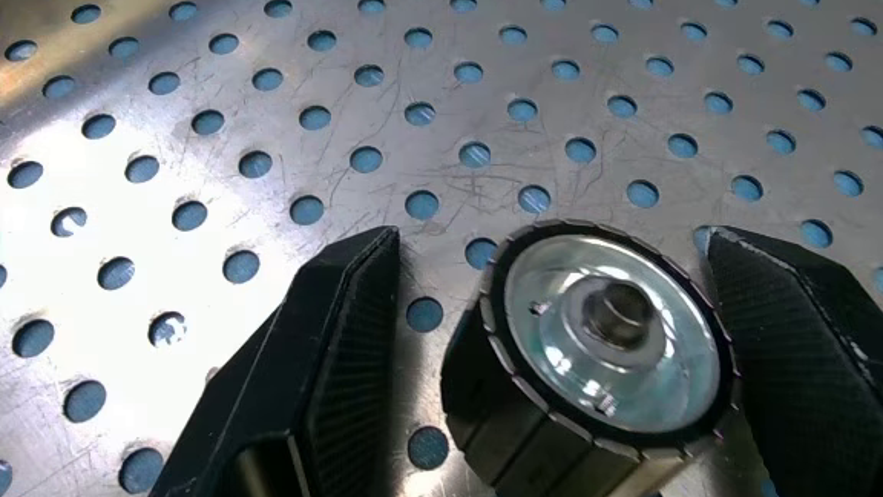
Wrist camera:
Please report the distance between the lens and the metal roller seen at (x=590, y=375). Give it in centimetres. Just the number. 7.5
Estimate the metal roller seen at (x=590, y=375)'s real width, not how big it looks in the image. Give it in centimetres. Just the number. 4.2
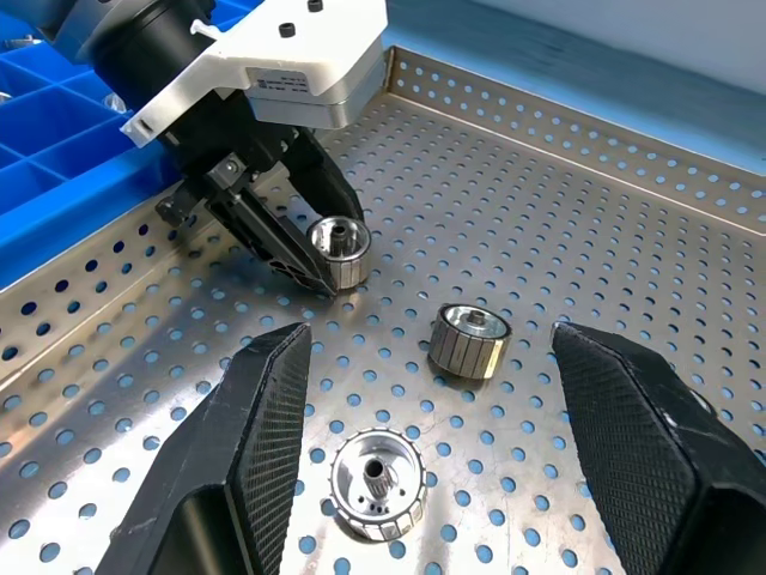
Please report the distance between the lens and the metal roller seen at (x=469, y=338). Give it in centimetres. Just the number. 21.2
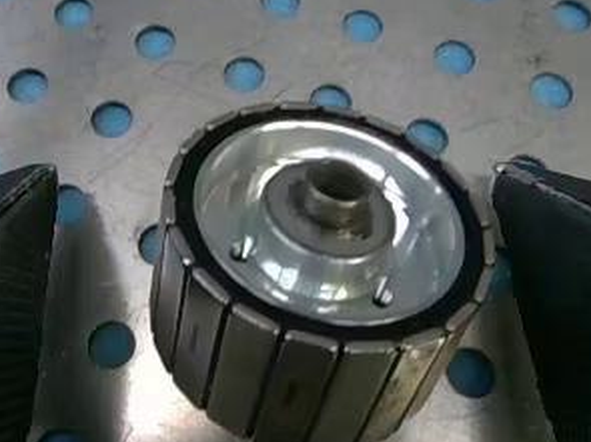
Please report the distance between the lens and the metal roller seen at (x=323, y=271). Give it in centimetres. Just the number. 8.5
